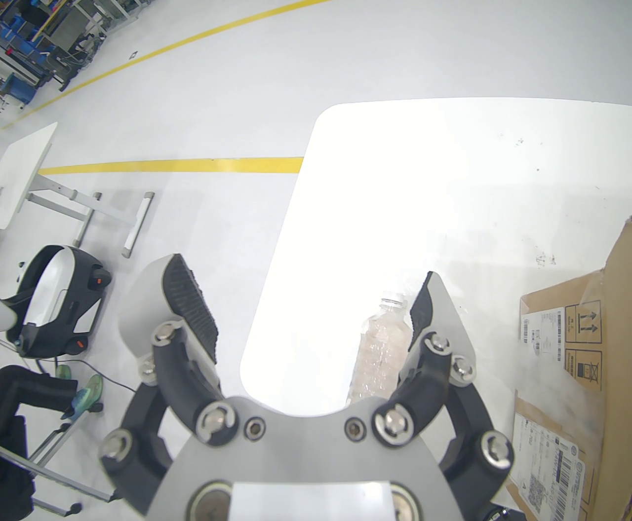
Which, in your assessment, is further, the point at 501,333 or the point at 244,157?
the point at 244,157

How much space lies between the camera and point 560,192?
0.314 metres

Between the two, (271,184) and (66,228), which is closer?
(271,184)

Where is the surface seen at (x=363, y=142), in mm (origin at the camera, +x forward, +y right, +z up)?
(446, 105, 231)

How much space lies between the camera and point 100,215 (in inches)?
69.27

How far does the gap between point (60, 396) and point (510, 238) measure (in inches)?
78.87

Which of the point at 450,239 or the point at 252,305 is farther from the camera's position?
the point at 252,305

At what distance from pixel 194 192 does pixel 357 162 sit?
1318 mm

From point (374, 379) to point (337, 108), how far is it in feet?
1.675

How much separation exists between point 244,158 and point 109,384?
154.8 centimetres

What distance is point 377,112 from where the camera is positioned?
1.477 feet

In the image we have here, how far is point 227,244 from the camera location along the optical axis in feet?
4.116

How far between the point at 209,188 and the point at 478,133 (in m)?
1.391

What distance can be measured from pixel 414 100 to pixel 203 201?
128.1 cm

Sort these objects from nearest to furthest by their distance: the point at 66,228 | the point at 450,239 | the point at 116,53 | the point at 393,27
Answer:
the point at 450,239 < the point at 393,27 < the point at 66,228 < the point at 116,53

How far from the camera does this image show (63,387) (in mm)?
1196

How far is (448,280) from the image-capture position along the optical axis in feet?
1.120

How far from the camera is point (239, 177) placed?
136.6 centimetres

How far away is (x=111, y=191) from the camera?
70.86 inches

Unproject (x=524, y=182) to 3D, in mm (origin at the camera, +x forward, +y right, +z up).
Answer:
(334, 324, 121)

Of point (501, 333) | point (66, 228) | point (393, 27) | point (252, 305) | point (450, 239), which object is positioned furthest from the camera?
point (66, 228)

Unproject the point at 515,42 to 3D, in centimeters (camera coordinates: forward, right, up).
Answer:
(105.8, 106.6, 113.4)

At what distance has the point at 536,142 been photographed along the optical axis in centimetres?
34.0
